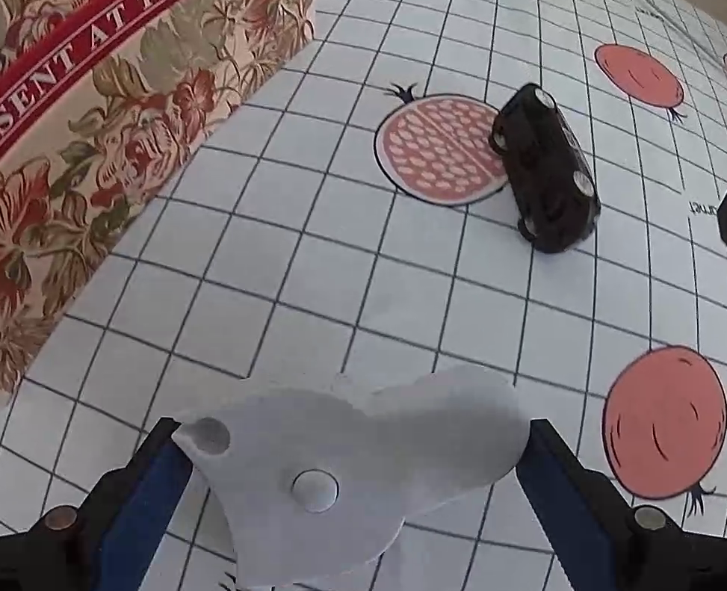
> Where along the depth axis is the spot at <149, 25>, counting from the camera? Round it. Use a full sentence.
The spot at <149, 25> is at a depth of 5 in.
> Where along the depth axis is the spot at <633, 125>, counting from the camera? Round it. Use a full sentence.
The spot at <633, 125> is at a depth of 8 in.
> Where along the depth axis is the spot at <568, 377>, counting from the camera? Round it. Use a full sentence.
The spot at <568, 377> is at a depth of 6 in.
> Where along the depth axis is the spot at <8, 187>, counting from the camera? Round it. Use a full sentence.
The spot at <8, 187> is at a depth of 4 in.
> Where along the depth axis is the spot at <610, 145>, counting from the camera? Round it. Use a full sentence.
The spot at <610, 145> is at a depth of 8 in.
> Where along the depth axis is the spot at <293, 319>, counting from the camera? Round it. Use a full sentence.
The spot at <293, 319> is at a depth of 6 in.
